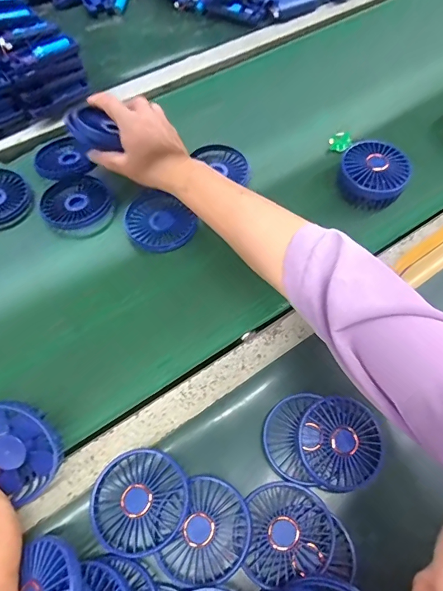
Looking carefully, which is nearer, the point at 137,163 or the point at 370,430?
the point at 370,430

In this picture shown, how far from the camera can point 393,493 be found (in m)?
0.38

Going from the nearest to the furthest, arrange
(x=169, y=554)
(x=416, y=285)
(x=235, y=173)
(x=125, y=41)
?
(x=169, y=554), (x=416, y=285), (x=235, y=173), (x=125, y=41)

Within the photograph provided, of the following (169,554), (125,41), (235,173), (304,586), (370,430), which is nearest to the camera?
(304,586)

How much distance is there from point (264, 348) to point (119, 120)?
0.991 feet

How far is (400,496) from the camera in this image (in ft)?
1.25

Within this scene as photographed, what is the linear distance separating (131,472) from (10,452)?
10.4 centimetres

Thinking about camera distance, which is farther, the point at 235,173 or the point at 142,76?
the point at 142,76

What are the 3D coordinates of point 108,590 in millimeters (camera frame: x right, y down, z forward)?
(-91, 241, 327)

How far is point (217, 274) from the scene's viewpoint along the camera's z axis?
0.54 m

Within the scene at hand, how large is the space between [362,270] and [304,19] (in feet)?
1.97

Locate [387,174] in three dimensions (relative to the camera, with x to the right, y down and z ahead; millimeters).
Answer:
(210, -149, 527)

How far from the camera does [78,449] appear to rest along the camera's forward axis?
0.40 meters

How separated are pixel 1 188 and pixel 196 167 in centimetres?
27.0

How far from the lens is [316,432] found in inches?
15.22

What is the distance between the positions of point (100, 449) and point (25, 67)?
49.8 cm

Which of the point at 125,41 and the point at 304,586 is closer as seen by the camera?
the point at 304,586

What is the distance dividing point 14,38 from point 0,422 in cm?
50.1

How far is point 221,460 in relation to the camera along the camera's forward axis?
15.56 inches

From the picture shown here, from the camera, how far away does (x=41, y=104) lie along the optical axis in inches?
24.34

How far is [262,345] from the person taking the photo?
450mm

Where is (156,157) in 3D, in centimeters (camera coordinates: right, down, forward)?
(-6.7, -14.5, 47.5)

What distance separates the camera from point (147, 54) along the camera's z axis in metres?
0.71
